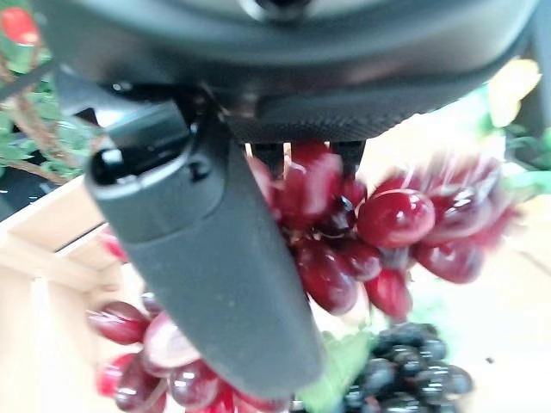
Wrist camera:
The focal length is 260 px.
Input: What's the straight distance from the surface at (267, 265) over to the surface at (98, 76) in inches? Don't use digits.
Output: Two inches
Input: For this image, determine the depth of the surface at (413, 378). [inches] Don't use digits.
Output: Seven inches
Input: Distance, the surface at (413, 378) to the surface at (55, 248) in inches? Don't use digits.
Output: Fourteen inches
Input: Can you tell if the surface at (267, 265) is closer to the camera than the surface at (51, 209)? (yes/no)
Output: Yes
Input: What is the distance between the camera and the surface at (55, 248) in inches? Don't use digits.
Output: Eleven inches
Input: how far the surface at (381, 279) from the surface at (51, 209)
[inches] Don't use digits.
Output: Twelve inches
